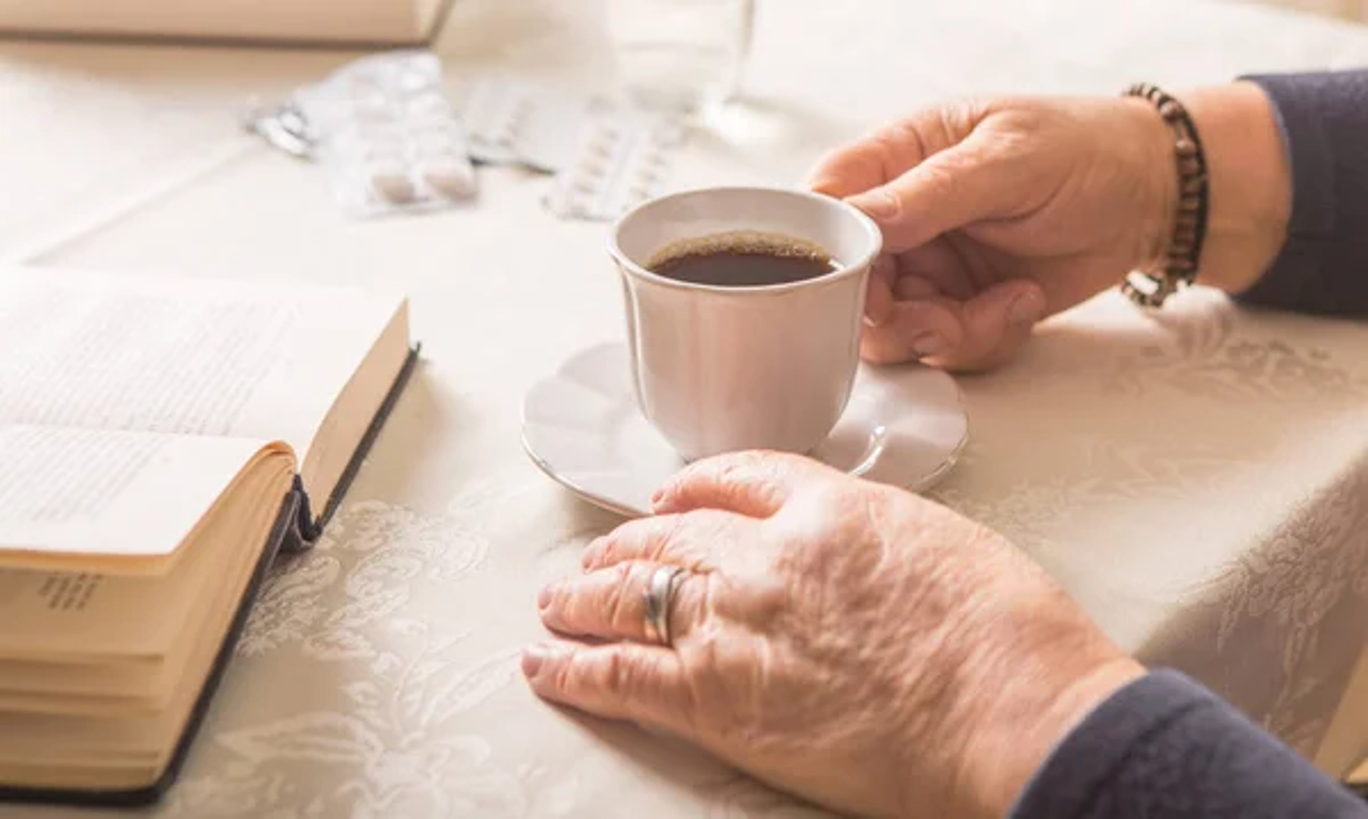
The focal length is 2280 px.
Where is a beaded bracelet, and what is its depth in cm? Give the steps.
Pixel: (1189, 206)
Endpoints: (1161, 304), (1182, 103)
Span in pixels = sqrt((1182 - 1161)**2 + (304 - 103)**2) = 202 px
Actual span ~ 7.3 cm
Distance = focal length * actual span / span in pixels = 2280 * 7.3 / 202 = 82.4 cm
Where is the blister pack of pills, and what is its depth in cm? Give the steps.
Pixel: (388, 135)
Endpoints: (329, 76), (459, 201)
Span in pixels = sqrt((459 - 329)**2 + (201 - 76)**2) = 180 px
Actual span ~ 7.5 cm
Distance = focal length * actual span / span in pixels = 2280 * 7.5 / 180 = 95.0 cm
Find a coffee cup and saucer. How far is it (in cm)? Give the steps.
Pixel: (737, 357)
Endpoints: (527, 393), (947, 375)
Span in pixels = sqrt((947 - 527)**2 + (393 - 375)**2) = 420 px
Actual span ~ 13.2 cm
Distance = focal length * actual span / span in pixels = 2280 * 13.2 / 420 = 71.7 cm
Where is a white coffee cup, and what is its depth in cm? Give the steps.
Pixel: (744, 329)
Endpoints: (726, 450), (762, 188)
Span in pixels = sqrt((762 - 726)**2 + (450 - 188)**2) = 264 px
Actual span ~ 8.2 cm
Distance = focal length * actual span / span in pixels = 2280 * 8.2 / 264 = 70.8 cm
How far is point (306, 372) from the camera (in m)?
0.719
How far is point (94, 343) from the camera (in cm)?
72.9
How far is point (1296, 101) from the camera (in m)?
0.833
